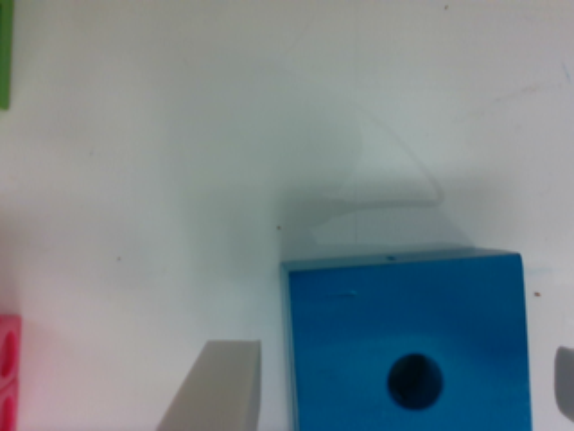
Of the point at <379, 112> and the point at <354, 340>, which has the smaller depth?
the point at <354, 340>

Of the point at <411, 307> and the point at <382, 149>, which has the smaller depth?
the point at <411, 307>

what depth is the point at <476, 392> at
~16.5 cm

what depth is the point at <86, 128> at
~18.0 cm

Does the point at <92, 334> sit beyond the 7 cm mark from the camera?
yes

How far is the point at <382, 149> located from the point at <476, 392>?
~8.3 cm

